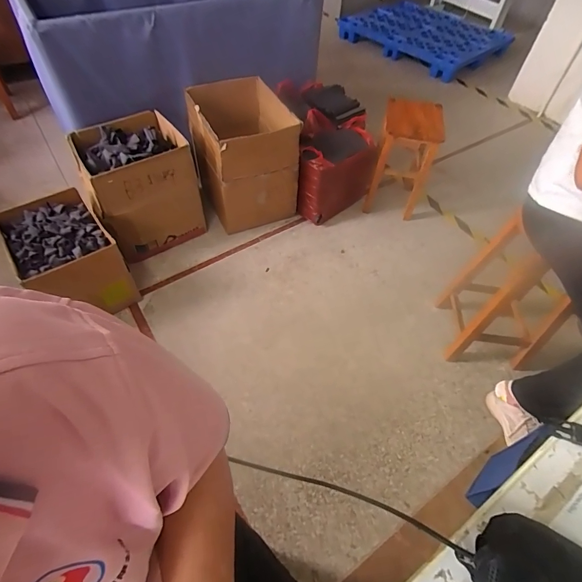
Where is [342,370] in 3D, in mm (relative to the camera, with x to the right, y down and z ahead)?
(196, 305, 1403)

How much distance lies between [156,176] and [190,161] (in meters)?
0.14

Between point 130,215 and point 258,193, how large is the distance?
1.819 feet

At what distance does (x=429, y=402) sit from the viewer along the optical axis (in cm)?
128.5

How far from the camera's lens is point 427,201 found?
195.5 cm

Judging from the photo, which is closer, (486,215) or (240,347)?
(240,347)

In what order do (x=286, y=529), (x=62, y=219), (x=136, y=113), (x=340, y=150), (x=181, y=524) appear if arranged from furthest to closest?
(x=340, y=150)
(x=136, y=113)
(x=62, y=219)
(x=286, y=529)
(x=181, y=524)

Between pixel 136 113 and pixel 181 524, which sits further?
pixel 136 113

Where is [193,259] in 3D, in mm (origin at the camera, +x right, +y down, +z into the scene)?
(-450, -145, 1678)

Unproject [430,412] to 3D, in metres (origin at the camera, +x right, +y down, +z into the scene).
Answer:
(0.478, 0.414, 1.246)

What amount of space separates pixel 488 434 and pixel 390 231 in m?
1.01

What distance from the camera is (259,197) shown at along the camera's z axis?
5.569ft

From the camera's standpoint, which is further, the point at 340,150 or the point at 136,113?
the point at 340,150

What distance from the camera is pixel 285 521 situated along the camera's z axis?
41.21 inches

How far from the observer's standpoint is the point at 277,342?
4.775ft

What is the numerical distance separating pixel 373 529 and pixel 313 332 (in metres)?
0.70

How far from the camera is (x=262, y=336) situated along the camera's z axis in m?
1.47

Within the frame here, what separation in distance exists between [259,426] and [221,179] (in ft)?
3.29

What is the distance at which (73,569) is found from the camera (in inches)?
7.60

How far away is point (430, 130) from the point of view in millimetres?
1526

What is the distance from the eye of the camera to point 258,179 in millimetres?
1613

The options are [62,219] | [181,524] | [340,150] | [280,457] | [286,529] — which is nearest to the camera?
[181,524]

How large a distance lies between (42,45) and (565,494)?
6.420 ft
